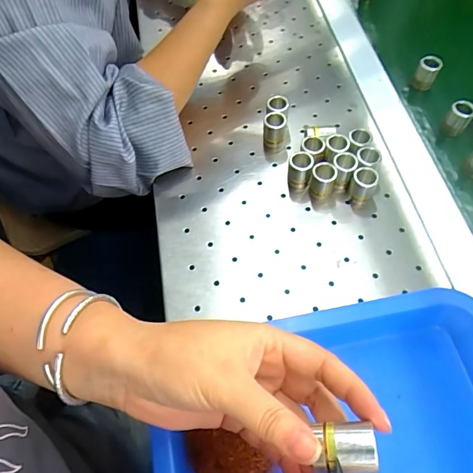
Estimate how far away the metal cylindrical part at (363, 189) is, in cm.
37.5
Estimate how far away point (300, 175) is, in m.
0.377
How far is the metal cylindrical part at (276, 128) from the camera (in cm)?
41.4
